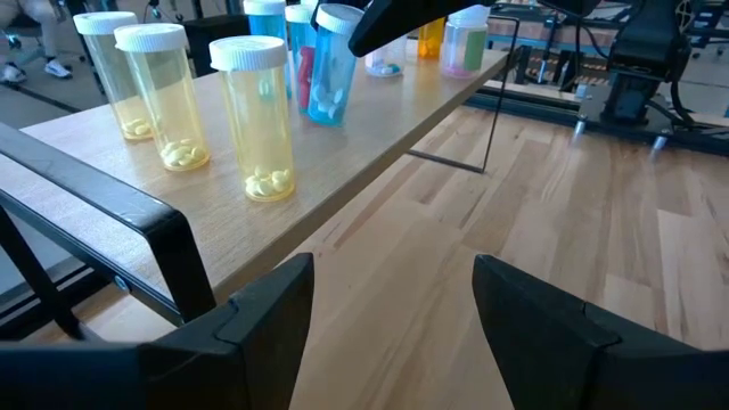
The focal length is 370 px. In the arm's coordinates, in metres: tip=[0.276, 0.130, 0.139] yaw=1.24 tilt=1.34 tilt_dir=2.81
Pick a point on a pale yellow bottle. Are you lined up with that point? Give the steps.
Pale yellow bottle: at (150, 43)
Going straight down, the gripper lands: below the picture
Offset right in the picture ≈ -0.096 m
Offset up in the picture ≈ 0.075 m
Picture right, in the arm's axes = (cos(yaw), sin(yaw)) = (cos(1.24), sin(1.24)) = (0.325, 0.946)
Picture up, in the arm's axes = (-sin(yaw), cos(yaw)) = (-0.946, 0.325)
Move = offset right × picture right + offset up × picture up = -0.096 × (0.325, 0.946) + 0.075 × (-0.946, 0.325) = (-0.102, -0.066) m
Target = tip + move = (0.276, 0.130) + (-0.102, -0.066) = (0.174, 0.064) m
Length of the move = √((-0.102)² + (-0.066)²) = 0.121 m
Lined up (within 0.02 m)? 0.121 ≥ 0.02, so no
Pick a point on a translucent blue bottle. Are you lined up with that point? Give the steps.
Translucent blue bottle: at (325, 96)
Going straight down, the gripper lands: below the picture
Offset right in the picture ≈ -0.035 m
Offset up in the picture ≈ 0.132 m
Picture right, in the arm's axes = (cos(yaw), sin(yaw)) = (cos(1.24), sin(1.24)) = (0.325, 0.946)
Picture up, in the arm's axes = (-sin(yaw), cos(yaw)) = (-0.946, 0.325)
Move = offset right × picture right + offset up × picture up = -0.035 × (0.325, 0.946) + 0.132 × (-0.946, 0.325) = (-0.136, 0.010) m
Target = tip + move = (0.276, 0.130) + (-0.136, 0.010) = (0.140, 0.140) m
Length of the move = √((-0.136)² + 0.010²) = 0.136 m
Lined up (within 0.02 m)? 0.136 ≥ 0.02, so no
